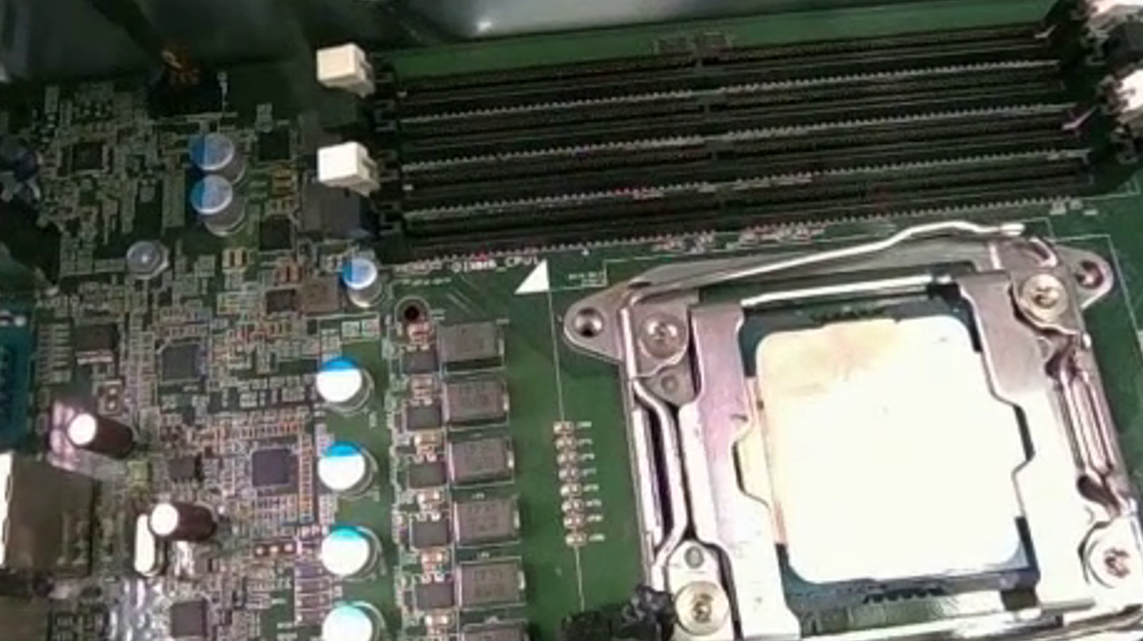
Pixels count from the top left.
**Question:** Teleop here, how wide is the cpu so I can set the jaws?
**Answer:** 1.9 in

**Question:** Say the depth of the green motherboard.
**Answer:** 6.8 in

